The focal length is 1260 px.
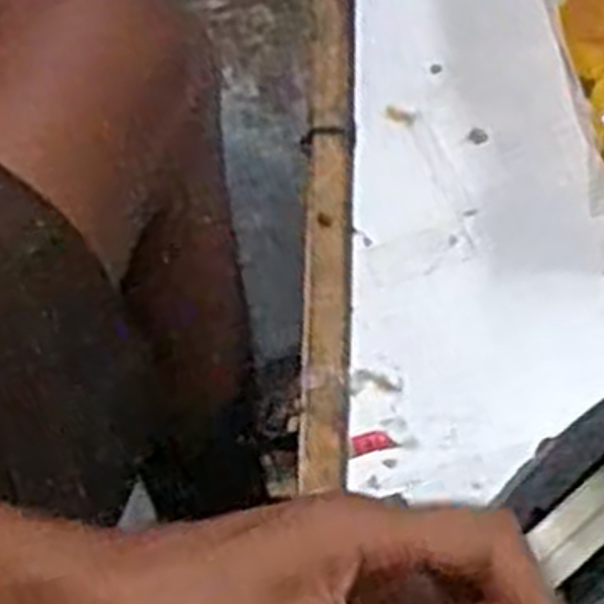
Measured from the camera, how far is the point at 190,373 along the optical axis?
667mm

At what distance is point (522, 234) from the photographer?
0.711m

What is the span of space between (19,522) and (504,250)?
1.266 ft

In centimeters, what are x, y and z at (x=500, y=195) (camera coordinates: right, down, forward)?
(11.5, -6.2, 72.2)

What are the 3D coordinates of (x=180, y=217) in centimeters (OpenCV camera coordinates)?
(-6.2, -4.3, 65.6)

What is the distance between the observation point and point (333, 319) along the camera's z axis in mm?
688

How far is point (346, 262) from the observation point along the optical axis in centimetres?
70.4

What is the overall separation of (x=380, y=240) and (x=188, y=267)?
0.113 meters

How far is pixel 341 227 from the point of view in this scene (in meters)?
0.710

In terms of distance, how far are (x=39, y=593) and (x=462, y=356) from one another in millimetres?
347

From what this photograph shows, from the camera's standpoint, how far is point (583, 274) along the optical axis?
0.698m

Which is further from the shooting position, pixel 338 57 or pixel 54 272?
pixel 338 57

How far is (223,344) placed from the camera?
0.693m

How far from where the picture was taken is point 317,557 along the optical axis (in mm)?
364

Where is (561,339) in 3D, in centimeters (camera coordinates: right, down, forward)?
(14.4, 2.1, 68.7)

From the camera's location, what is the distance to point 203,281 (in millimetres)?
675

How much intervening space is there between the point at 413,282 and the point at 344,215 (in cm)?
5.5

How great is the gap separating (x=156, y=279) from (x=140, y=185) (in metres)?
0.048

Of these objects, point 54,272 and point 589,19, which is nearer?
point 54,272

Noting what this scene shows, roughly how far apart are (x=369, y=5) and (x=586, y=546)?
0.374 meters
